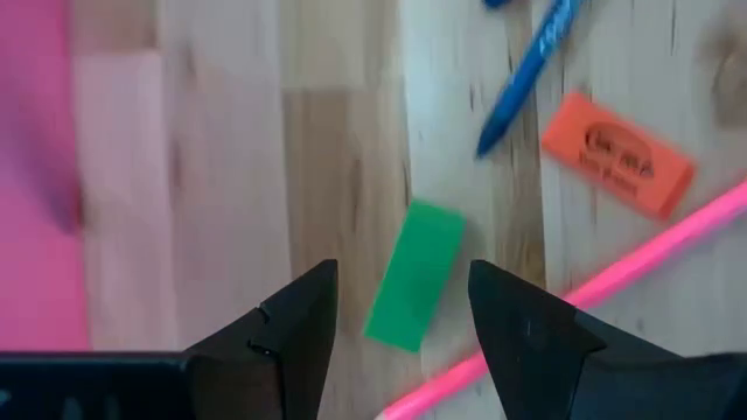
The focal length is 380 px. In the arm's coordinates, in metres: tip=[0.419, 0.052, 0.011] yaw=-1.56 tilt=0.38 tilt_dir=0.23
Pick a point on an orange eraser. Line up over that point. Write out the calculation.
Orange eraser: at (595, 141)
Going straight down, the gripper lands at: (410, 271)
Offset right in the picture ≈ 0.059 m
Offset up in the picture ≈ 0.043 m
Picture right, in the arm's axes = (cos(yaw), sin(yaw)) = (cos(-1.56), sin(-1.56)) = (0.011, -1.000)
Picture up, in the arm's axes = (-sin(yaw), cos(yaw)) = (1.000, 0.011)
Move = offset right × picture right + offset up × picture up = 0.059 × (0.011, -1.000) + 0.043 × (1.000, 0.011) = (0.044, -0.059) m
Goal = tip + move = (0.419, 0.052) + (0.044, -0.059) = (0.463, -0.007) m
Distance to move = √(0.044² + (-0.059)²) = 0.074 m
Already lined up (within 0.02 m)? 0.074 ≥ 0.02, so no
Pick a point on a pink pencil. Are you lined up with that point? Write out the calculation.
Pink pencil: at (621, 274)
Going straight down, the gripper lands at: (410, 271)
Offset right in the picture ≈ 0.067 m
Offset up in the picture ≈ 0.000 m
Picture right, in the arm's axes = (cos(yaw), sin(yaw)) = (cos(-1.56), sin(-1.56)) = (0.011, -1.000)
Picture up, in the arm's axes = (-sin(yaw), cos(yaw)) = (1.000, 0.011)
Move = offset right × picture right + offset up × picture up = 0.067 × (0.011, -1.000) + 0.000 × (1.000, 0.011) = (0.001, -0.067) m
Goal = tip + move = (0.419, 0.052) + (0.001, -0.067) = (0.420, -0.015) m
Distance to move = √(0.001² + (-0.067)²) = 0.067 m
Lined up (within 0.02 m)? 0.067 ≥ 0.02, so no
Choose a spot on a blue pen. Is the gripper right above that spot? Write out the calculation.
Blue pen: at (496, 124)
Going straight down, the gripper lands at: (410, 271)
Offset right in the picture ≈ 0.028 m
Offset up in the picture ≈ 0.050 m
Picture right, in the arm's axes = (cos(yaw), sin(yaw)) = (cos(-1.56), sin(-1.56)) = (0.011, -1.000)
Picture up, in the arm's axes = (-sin(yaw), cos(yaw)) = (1.000, 0.011)
Move = offset right × picture right + offset up × picture up = 0.028 × (0.011, -1.000) + 0.050 × (1.000, 0.011) = (0.050, -0.027) m
Goal = tip + move = (0.419, 0.052) + (0.050, -0.027) = (0.469, 0.025) m
Distance to move = √(0.050² + (-0.027)²) = 0.057 m
Lined up (within 0.02 m)? 0.057 ≥ 0.02, so no
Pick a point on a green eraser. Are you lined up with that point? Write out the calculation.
Green eraser: at (424, 256)
Going straight down, the gripper lands at: (410, 271)
Offset right in the picture ≈ 0.004 m
Offset up in the picture ≈ 0.006 m
Picture right, in the arm's axes = (cos(yaw), sin(yaw)) = (cos(-1.56), sin(-1.56)) = (0.011, -1.000)
Picture up, in the arm's axes = (-sin(yaw), cos(yaw)) = (1.000, 0.011)
Move = offset right × picture right + offset up × picture up = 0.004 × (0.011, -1.000) + 0.006 × (1.000, 0.011) = (0.006, -0.004) m
Goal = tip + move = (0.419, 0.052) + (0.006, -0.004) = (0.425, 0.048) m
Distance to move = √(0.006² + (-0.004)²) = 0.007 m
Lined up (within 0.02 m)? 0.007 < 0.02, so yes
